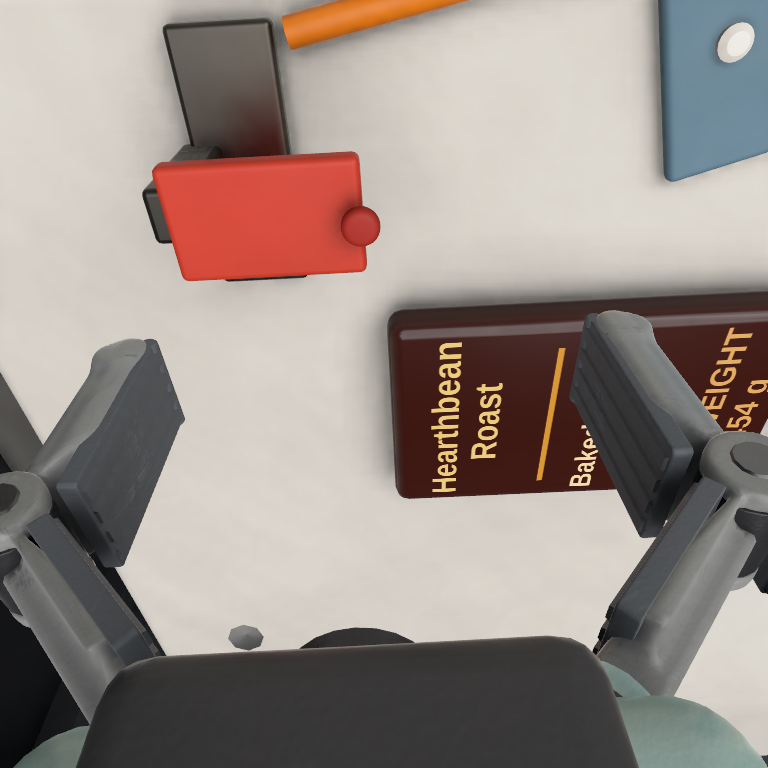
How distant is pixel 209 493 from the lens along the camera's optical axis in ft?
1.523

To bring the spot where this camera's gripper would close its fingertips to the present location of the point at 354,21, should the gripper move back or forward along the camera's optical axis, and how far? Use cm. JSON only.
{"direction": "forward", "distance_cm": 11.6}

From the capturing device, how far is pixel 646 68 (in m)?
0.278

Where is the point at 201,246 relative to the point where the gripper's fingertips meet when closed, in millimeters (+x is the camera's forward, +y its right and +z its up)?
(105, -75, 54)

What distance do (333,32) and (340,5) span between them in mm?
11

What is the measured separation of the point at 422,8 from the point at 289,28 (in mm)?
60

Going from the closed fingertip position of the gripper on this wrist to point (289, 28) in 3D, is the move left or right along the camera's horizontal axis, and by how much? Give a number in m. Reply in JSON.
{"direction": "left", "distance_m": 0.040}

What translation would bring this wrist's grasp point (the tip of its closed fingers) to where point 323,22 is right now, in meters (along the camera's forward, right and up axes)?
(0.116, -0.024, 0.156)

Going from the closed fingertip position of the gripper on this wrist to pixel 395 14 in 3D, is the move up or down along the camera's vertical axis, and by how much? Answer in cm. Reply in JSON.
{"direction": "up", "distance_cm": 15.9}

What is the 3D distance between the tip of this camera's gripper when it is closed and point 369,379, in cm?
25.8

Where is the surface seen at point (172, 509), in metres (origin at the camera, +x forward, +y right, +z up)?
(0.476, -0.177, -0.105)

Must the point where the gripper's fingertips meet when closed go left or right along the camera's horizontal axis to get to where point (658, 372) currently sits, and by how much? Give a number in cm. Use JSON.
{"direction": "right", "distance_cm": 5.5}

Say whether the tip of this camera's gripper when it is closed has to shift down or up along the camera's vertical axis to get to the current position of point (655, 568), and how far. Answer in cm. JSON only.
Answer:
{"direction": "down", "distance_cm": 2.9}

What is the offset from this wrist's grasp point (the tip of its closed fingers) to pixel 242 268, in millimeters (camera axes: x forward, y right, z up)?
(111, -59, 46)

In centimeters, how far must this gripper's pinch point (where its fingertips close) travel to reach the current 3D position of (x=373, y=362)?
24.9

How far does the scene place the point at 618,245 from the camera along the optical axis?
0.335 m

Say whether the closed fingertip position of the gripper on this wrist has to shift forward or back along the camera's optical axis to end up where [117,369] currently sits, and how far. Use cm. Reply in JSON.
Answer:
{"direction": "back", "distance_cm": 1.8}

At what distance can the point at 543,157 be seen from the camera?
0.995ft

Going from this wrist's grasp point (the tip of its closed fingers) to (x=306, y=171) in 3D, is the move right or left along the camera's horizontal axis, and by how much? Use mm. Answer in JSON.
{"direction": "left", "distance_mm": 28}
